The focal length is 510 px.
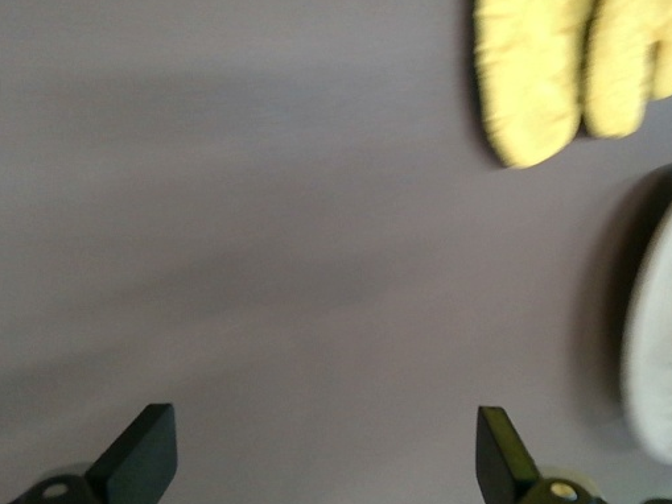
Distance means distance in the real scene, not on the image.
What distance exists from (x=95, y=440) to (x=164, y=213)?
109mm

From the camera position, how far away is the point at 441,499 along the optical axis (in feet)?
1.24

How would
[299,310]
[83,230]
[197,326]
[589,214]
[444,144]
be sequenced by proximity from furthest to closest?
[589,214] > [444,144] > [299,310] > [197,326] > [83,230]

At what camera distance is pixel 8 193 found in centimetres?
20.6

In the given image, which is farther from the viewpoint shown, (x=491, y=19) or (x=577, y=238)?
(x=577, y=238)

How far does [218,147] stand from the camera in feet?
0.81

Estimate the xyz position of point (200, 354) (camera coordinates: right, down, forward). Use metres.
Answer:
(-0.068, 0.051, 0.259)

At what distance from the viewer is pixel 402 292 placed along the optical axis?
32.2cm

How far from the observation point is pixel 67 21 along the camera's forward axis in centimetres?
20.5

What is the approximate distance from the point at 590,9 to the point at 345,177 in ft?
0.77

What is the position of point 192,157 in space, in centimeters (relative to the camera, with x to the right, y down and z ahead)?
(-6.7, -4.4, 24.0)

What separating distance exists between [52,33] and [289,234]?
13.6 centimetres

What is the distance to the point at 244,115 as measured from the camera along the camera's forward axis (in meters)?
0.25

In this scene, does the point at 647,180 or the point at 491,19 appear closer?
the point at 491,19

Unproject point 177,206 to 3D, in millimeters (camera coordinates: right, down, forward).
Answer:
(-74, -21, 241)

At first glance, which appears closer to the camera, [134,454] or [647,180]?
[134,454]

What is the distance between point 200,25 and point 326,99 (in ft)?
0.24

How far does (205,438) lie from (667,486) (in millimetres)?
595

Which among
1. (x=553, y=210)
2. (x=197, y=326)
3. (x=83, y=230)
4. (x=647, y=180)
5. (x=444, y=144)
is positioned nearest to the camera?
(x=83, y=230)

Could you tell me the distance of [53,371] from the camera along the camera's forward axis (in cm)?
22.6

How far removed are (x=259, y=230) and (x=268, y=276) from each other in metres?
0.03

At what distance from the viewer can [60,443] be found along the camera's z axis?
9.16 inches

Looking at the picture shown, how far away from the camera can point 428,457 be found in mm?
362
